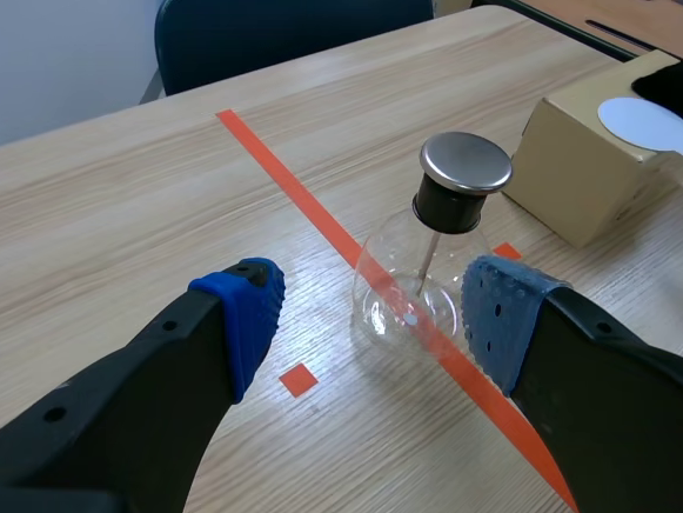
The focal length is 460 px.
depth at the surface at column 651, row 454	7.6 cm
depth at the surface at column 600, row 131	35.9 cm
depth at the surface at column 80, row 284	36.5 cm
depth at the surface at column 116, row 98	134.7 cm
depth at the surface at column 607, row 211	37.8 cm
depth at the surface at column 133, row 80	139.3 cm
